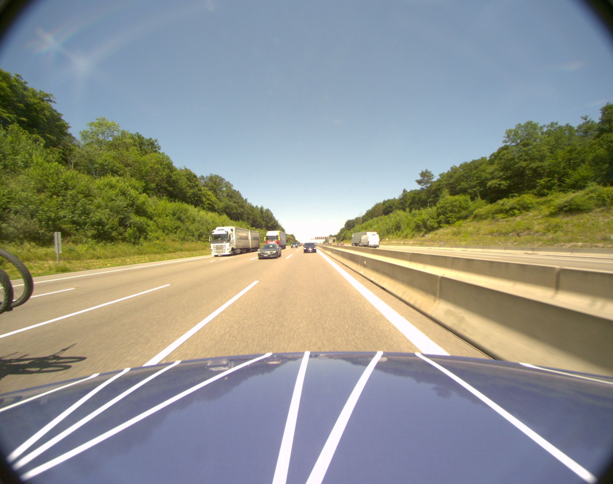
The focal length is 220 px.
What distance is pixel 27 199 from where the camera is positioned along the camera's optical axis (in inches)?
715

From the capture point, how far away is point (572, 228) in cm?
2658

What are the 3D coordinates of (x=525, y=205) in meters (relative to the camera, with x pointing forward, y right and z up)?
(37.11, 37.51, 6.75)

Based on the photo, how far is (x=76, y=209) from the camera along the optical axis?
21.3 m

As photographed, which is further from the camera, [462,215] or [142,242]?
[462,215]

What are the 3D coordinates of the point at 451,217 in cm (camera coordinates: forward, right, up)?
(5482, 3664, 680)

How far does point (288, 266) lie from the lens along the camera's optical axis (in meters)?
14.5

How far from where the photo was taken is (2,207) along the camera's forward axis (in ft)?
53.4

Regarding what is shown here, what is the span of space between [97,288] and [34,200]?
17879 millimetres

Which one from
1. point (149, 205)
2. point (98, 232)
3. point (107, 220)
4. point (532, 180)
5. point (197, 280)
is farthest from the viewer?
point (532, 180)

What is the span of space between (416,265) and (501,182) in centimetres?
5955

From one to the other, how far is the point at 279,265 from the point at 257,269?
2.21 meters

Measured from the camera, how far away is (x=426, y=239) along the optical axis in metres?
55.8

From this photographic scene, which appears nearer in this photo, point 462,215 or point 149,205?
point 149,205

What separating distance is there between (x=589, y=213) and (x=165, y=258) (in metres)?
53.8

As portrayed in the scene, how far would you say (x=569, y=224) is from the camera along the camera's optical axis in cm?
2795

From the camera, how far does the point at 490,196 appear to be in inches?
2264

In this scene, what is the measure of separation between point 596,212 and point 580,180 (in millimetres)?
17700

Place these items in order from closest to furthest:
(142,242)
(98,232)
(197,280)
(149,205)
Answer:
(197,280) → (98,232) → (142,242) → (149,205)

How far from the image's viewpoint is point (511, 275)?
5096mm

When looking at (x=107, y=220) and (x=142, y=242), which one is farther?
(x=142, y=242)

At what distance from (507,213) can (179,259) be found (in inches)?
2171

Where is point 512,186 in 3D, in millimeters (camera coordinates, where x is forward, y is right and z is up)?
(55196, 52387, 14888)
